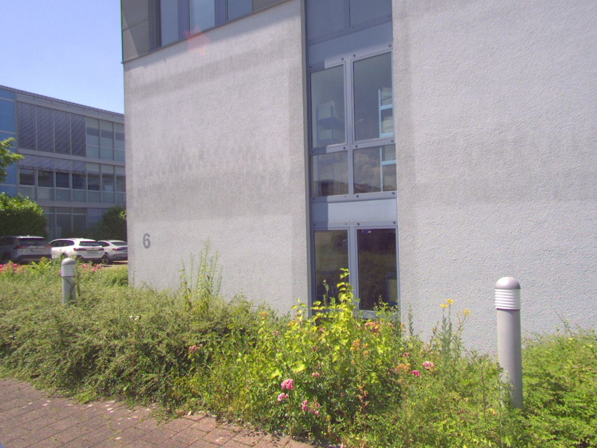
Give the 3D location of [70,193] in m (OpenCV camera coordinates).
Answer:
(-17.76, -2.29, 30.85)

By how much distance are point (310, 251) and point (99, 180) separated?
116 ft

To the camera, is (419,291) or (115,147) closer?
(419,291)

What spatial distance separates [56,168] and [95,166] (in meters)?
3.34

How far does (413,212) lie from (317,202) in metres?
2.00

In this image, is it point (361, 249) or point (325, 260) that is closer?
point (361, 249)

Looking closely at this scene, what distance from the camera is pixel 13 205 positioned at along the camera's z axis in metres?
24.1

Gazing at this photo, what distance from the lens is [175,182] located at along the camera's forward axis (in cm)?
1005

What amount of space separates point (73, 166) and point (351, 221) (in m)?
30.1

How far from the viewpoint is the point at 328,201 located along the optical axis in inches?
318

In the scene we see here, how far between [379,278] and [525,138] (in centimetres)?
571

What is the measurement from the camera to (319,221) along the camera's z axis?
818 cm

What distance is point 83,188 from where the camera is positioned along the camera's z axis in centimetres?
3249

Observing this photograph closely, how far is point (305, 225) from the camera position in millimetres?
8178

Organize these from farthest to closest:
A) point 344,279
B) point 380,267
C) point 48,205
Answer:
1. point 48,205
2. point 380,267
3. point 344,279

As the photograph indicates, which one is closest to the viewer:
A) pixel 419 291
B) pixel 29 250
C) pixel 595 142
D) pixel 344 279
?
pixel 595 142

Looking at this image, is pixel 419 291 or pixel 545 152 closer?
pixel 545 152

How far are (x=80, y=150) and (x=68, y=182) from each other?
4484 millimetres

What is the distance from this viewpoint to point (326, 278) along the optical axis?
8.91 meters

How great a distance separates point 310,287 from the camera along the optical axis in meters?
8.16

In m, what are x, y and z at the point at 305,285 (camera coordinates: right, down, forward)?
(0.14, 1.22, 8.11)

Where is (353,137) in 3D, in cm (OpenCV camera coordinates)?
(107, -163, 781)

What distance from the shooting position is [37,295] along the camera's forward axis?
17.9 feet
